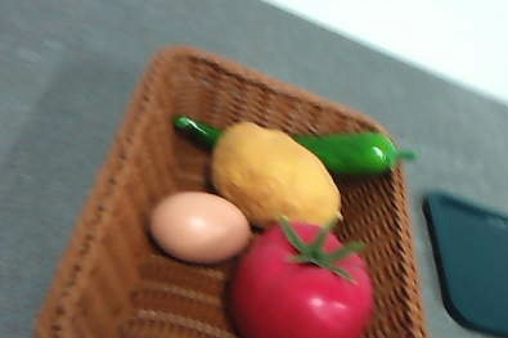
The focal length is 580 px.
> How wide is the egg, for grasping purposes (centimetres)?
6.0
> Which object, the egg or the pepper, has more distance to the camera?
pepper
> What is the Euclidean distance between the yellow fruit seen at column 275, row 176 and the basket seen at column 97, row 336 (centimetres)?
14.8
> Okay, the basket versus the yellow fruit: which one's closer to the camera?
basket
